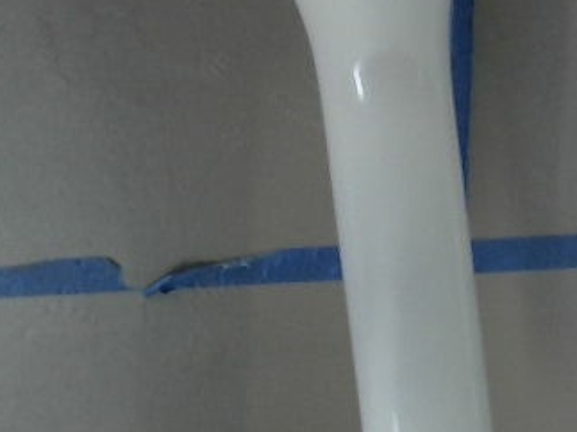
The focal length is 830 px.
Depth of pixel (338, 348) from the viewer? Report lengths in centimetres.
about 22.2 centimetres
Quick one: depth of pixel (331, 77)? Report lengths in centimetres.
about 14.0 centimetres
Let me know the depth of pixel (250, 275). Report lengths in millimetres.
about 214 millimetres
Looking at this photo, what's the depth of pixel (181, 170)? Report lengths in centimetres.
about 20.5 centimetres
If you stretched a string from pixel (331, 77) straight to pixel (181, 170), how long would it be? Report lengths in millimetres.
about 74 millimetres
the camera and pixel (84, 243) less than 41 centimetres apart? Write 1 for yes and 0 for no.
1
